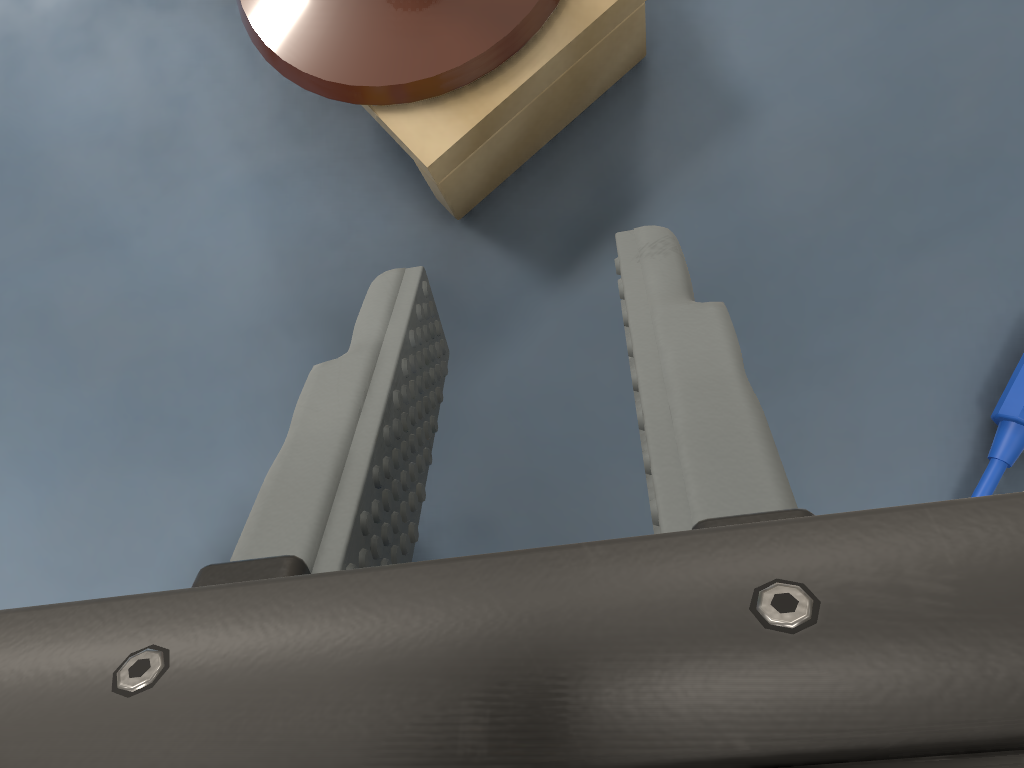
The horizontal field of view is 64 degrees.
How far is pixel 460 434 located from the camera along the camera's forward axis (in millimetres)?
240

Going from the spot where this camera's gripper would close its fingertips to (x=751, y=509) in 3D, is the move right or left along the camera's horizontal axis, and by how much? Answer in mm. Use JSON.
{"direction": "right", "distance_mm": 21}

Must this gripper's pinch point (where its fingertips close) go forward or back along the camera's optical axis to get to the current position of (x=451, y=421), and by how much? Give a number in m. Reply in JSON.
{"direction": "forward", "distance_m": 0.090}

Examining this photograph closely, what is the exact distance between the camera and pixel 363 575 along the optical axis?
6.9 centimetres

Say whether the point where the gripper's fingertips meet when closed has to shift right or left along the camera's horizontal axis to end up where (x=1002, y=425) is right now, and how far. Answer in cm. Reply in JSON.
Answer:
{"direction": "right", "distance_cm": 12.2}

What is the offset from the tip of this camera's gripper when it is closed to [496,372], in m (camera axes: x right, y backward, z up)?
(-0.008, -0.091, -0.013)

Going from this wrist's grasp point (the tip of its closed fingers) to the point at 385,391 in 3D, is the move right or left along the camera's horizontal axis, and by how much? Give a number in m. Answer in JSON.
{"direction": "left", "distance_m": 0.021}

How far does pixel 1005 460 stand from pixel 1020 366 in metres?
0.03

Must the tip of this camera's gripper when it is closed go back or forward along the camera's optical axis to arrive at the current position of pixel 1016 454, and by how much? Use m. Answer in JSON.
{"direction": "forward", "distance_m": 0.053}

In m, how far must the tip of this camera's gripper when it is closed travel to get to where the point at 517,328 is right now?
0.09

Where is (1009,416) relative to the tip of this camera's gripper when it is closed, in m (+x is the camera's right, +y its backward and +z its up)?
(0.122, -0.053, -0.025)

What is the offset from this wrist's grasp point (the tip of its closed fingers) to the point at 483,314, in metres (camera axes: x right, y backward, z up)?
(-0.012, -0.096, 0.005)

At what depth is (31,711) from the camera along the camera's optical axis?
0.06 m

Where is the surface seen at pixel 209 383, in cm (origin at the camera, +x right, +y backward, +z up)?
(-9.6, -25.9, 0.0)

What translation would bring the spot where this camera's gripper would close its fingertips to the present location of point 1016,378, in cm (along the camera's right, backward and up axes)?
(12.6, -5.7, -1.5)

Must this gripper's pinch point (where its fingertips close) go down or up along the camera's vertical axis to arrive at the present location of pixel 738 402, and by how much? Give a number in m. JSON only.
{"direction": "down", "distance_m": 0.019}

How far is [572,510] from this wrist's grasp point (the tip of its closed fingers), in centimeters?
9.5

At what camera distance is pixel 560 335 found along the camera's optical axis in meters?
0.24
